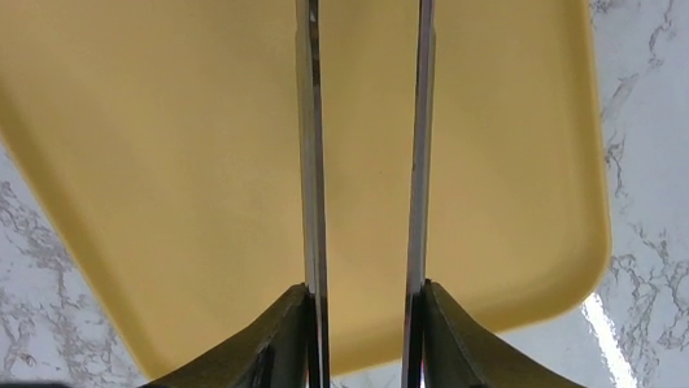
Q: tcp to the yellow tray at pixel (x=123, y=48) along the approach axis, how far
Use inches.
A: 3.6 inches.
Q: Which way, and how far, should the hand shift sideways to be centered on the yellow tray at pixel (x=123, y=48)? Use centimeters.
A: 8.9 centimeters to the left.
